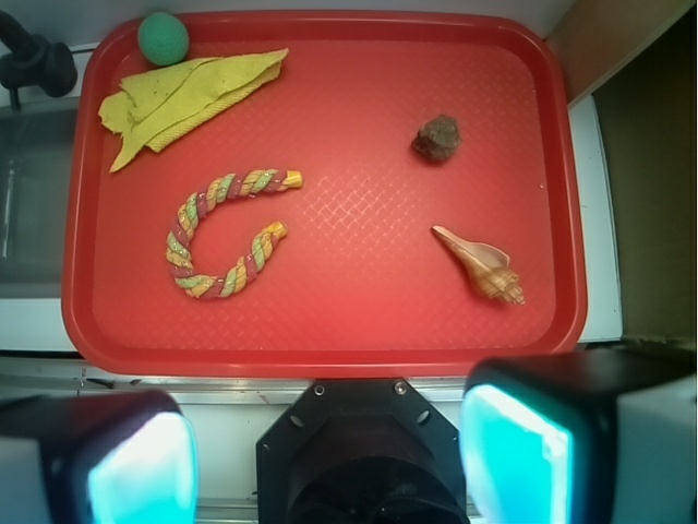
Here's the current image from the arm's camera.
Input: Calculate the distance from the tray near (328, 340) to the spot at pixel (268, 255). (in millimeters)
Output: It comes to 80 mm.
Input: Camera distance of the spot at pixel (268, 255) (millimeters)?
Output: 279 mm.
Input: how far apart the spot at pixel (651, 337) and the spot at pixel (374, 30)
(in millimeters)
Output: The distance is about 341 mm.
Input: How far from the camera would you say the tray near (328, 340) is (millimeters)?
Output: Estimated at 282 mm.
